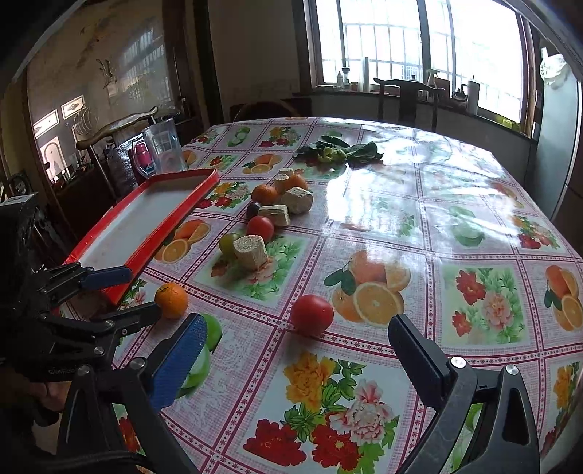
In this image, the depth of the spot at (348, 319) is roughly 17.8 cm.
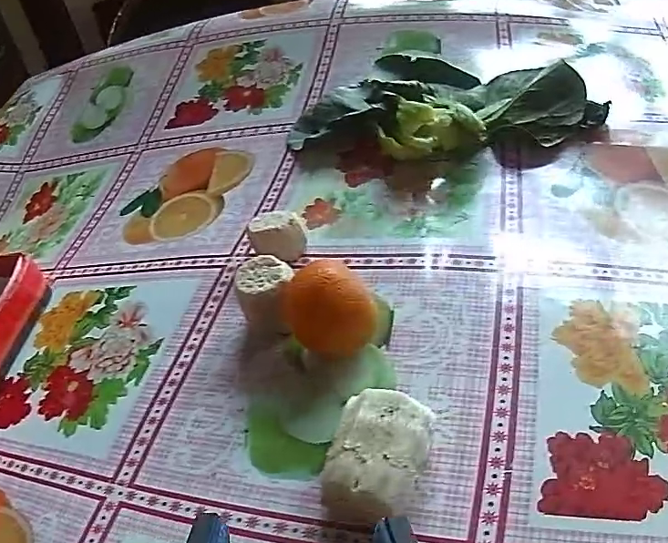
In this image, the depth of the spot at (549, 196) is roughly 25.1 cm.
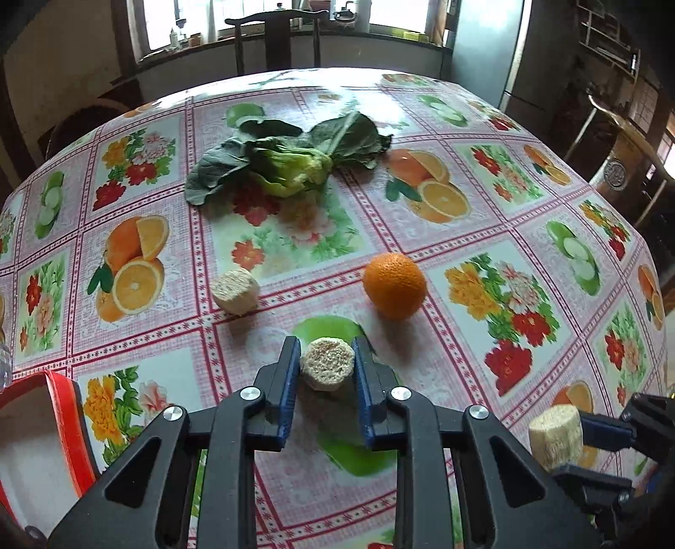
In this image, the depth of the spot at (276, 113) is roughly 23.0 cm.
